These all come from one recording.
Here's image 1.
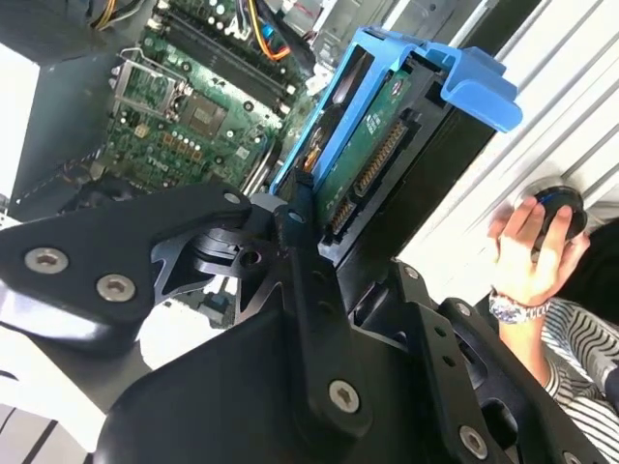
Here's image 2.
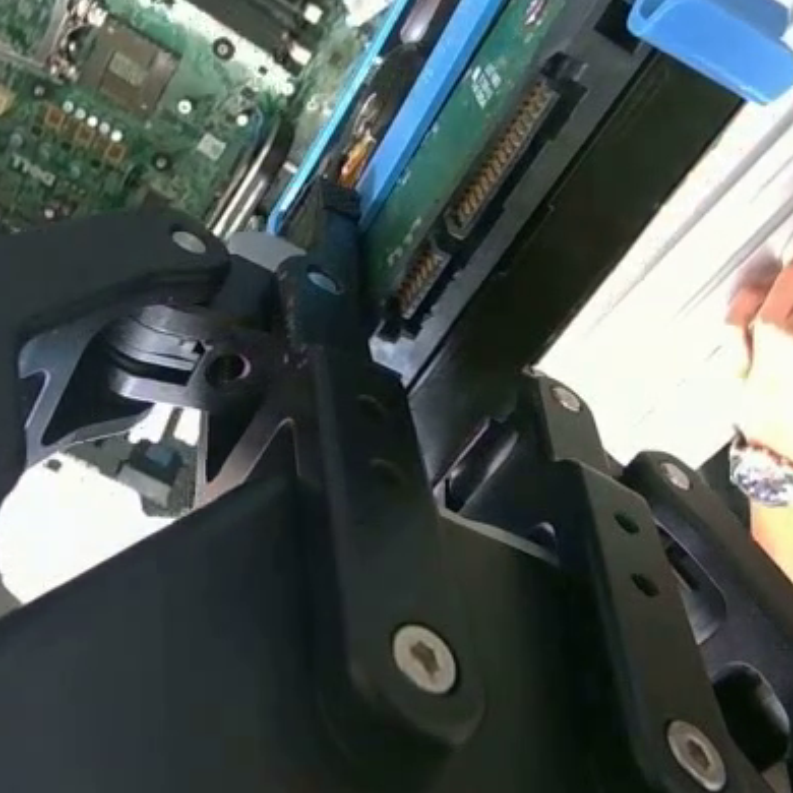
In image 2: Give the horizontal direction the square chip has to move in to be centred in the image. right
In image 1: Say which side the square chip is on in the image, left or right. left
